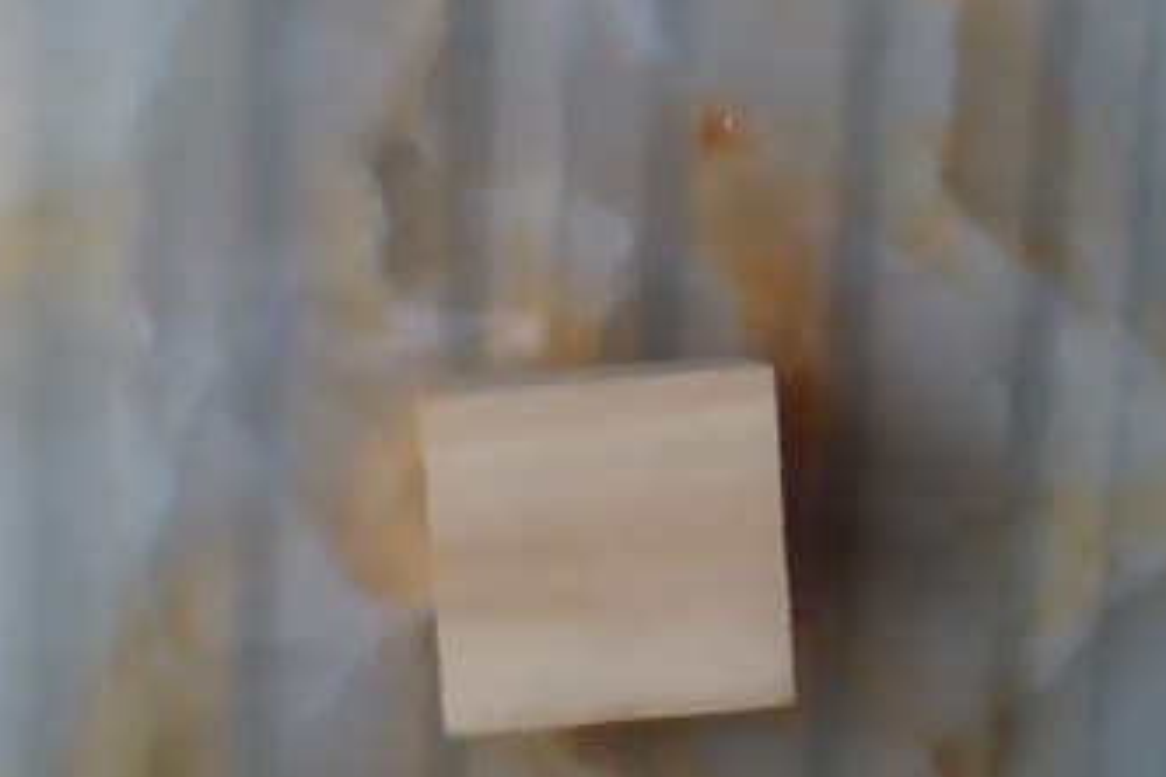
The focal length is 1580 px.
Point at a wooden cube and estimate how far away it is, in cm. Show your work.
Position in the image: (604, 467)
Edge pixels: (431, 560), (780, 532)
Size in the image = √((780 − 431)² + (560 − 532)²) = 350 px
Real size ≈ 5.9 cm
Distance from the camera = focal length × real size ÷ size in the image = 1580 × 5.9 ÷ 350 = 26.6 cm
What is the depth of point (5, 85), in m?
0.30
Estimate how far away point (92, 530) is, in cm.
31.4
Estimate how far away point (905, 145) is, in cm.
32.1
